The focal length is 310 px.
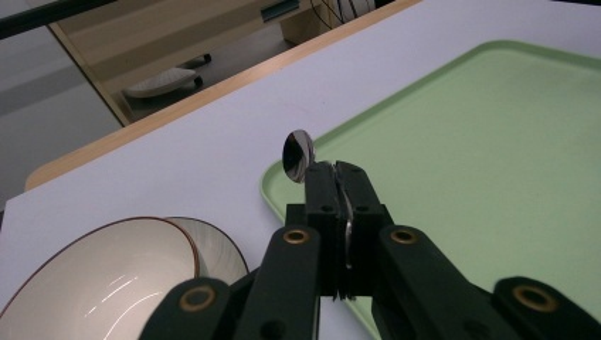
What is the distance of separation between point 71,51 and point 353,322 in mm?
1393

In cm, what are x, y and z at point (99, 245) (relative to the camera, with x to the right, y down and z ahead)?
(-13.4, 5.1, 20.4)

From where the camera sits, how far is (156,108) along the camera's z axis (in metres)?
1.70

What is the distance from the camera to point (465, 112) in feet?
1.06

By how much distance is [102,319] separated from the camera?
0.21 metres

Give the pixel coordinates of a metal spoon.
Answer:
(298, 152)

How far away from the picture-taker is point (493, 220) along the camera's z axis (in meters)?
0.23

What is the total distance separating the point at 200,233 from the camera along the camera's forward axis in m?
0.25

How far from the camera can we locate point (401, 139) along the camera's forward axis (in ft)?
1.03

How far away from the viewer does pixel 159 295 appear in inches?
8.53

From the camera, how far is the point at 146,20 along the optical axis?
3.975ft

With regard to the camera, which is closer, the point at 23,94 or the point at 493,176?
the point at 493,176

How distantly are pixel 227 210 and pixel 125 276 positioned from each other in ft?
0.33

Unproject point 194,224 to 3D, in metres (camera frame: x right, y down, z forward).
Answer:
(-0.086, 0.044, 0.250)

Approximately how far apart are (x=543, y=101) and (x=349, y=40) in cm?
29.6

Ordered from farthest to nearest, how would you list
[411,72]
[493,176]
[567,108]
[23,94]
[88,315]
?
[23,94]
[411,72]
[567,108]
[493,176]
[88,315]

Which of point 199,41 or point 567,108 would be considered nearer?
point 567,108

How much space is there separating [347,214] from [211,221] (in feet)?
0.75
